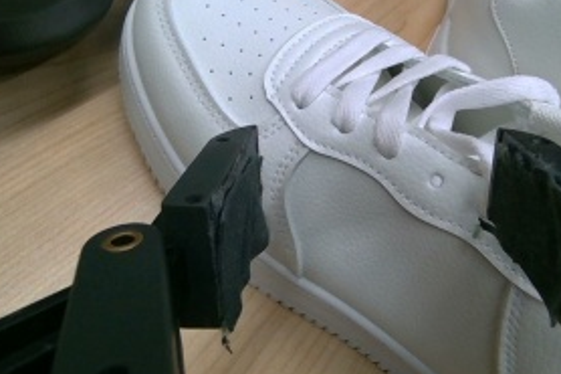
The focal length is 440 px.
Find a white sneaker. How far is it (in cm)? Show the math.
Position in the image: (249, 53)
Edges: (323, 324), (438, 57)
Size in the image = √((438 - 323)² + (324 - 57)²) = 291 px
True size ≈ 10.5 cm
Depth = focal length × true size / size in the image = 440 × 10.5 / 291 = 15.9 cm
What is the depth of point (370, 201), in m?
0.132
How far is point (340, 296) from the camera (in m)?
0.148
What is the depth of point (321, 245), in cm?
14.2
